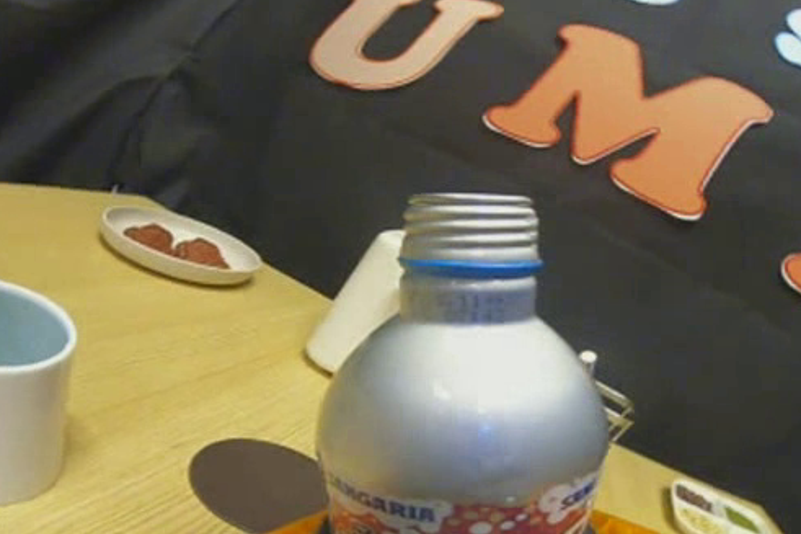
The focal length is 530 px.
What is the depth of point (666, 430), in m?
0.69
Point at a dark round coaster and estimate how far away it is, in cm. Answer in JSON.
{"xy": [255, 480], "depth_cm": 27.3}
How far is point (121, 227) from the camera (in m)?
0.51
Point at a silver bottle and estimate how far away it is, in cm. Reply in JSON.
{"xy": [465, 420], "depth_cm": 9.6}
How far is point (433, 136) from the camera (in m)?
0.70
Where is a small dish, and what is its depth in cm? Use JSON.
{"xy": [124, 216], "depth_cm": 52.3}
